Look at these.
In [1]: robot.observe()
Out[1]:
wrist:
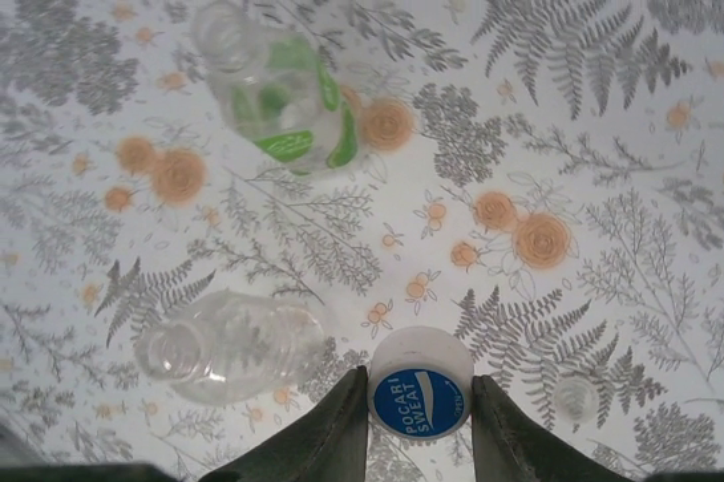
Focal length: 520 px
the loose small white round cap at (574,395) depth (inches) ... 14.8
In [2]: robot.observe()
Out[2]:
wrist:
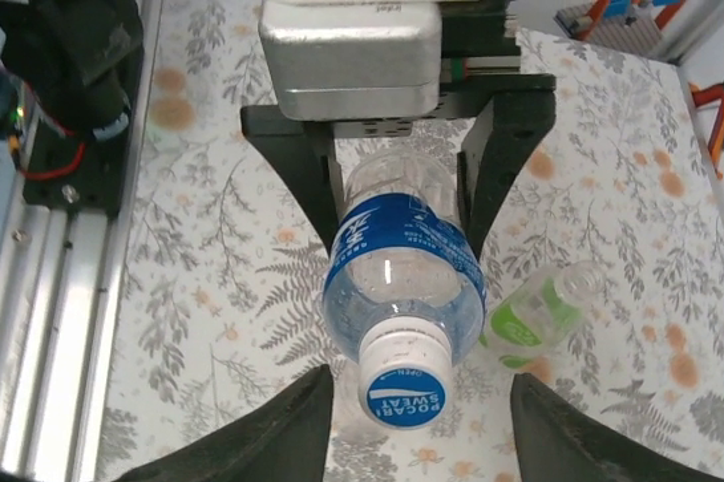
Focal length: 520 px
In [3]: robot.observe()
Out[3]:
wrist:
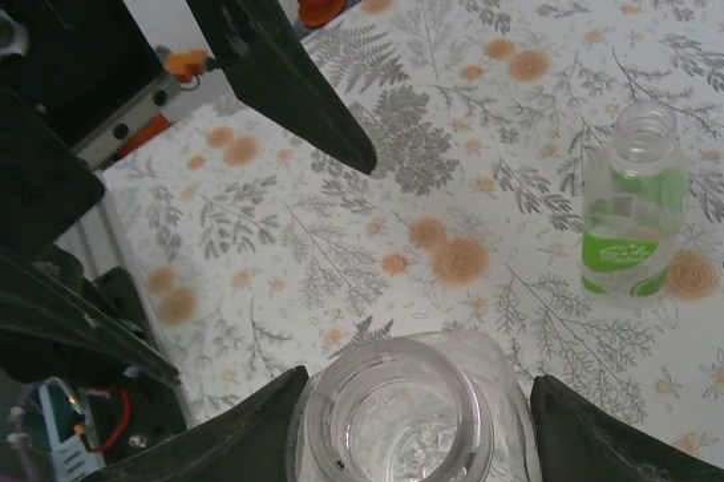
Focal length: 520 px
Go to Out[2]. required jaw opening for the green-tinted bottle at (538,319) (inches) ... 2.2
